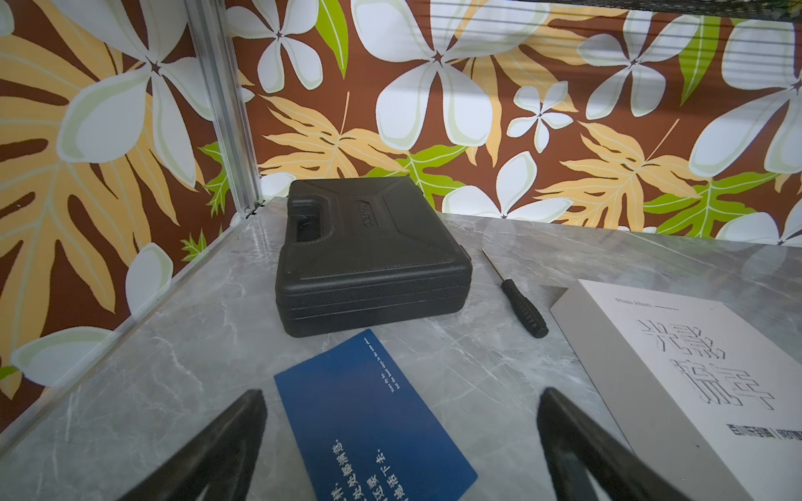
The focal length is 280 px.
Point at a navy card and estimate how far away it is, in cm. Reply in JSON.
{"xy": [369, 416], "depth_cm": 21.6}
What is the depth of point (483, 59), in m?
0.403
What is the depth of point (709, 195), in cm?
47.9
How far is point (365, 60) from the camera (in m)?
0.414
